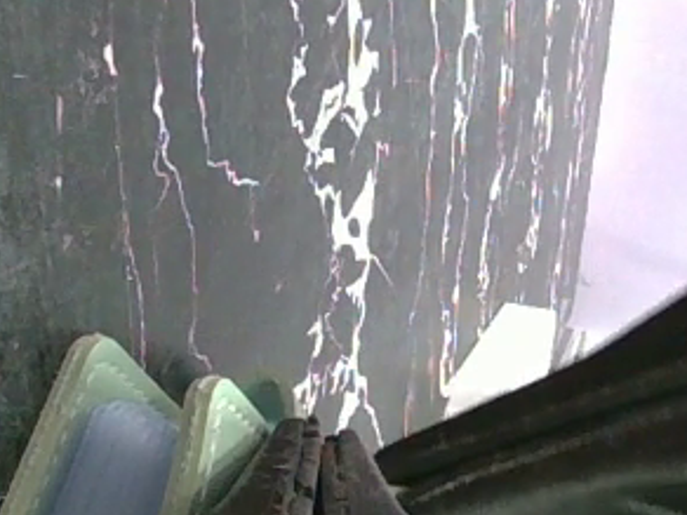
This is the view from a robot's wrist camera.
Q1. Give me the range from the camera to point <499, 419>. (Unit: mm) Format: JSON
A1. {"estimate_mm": 157}

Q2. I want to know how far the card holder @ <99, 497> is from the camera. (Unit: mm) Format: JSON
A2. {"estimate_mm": 131}

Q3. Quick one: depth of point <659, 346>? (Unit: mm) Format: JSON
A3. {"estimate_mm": 152}

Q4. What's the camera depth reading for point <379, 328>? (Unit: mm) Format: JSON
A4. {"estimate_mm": 275}

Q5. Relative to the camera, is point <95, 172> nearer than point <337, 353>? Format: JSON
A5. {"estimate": true}

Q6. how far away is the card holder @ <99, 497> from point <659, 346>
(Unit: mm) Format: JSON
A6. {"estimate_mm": 84}

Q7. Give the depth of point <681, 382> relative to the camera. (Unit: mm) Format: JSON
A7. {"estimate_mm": 150}

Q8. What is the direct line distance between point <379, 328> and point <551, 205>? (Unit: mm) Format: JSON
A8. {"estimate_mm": 315}

